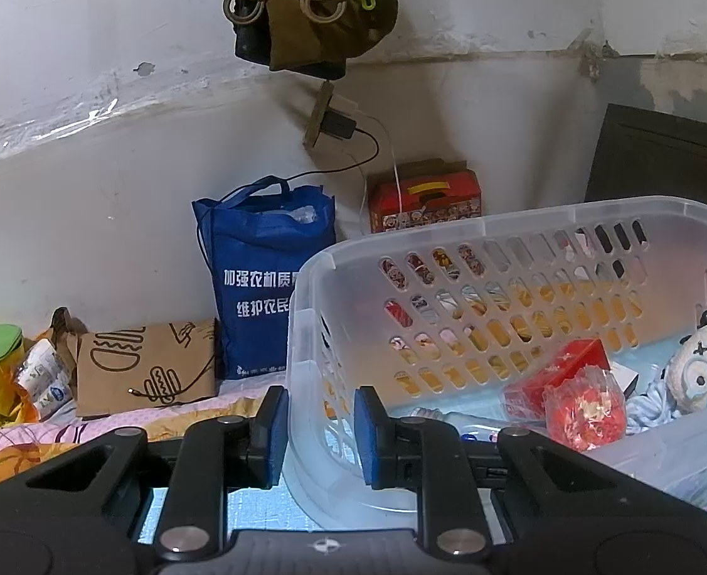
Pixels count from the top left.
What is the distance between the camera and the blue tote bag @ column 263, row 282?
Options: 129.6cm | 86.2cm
86.2cm
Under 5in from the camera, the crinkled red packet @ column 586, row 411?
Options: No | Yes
No
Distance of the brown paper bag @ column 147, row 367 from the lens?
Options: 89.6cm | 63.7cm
89.6cm
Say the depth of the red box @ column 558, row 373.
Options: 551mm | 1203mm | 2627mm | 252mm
252mm
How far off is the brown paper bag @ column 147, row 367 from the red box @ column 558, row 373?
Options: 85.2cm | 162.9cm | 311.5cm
85.2cm
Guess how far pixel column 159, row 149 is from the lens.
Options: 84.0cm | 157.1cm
84.0cm
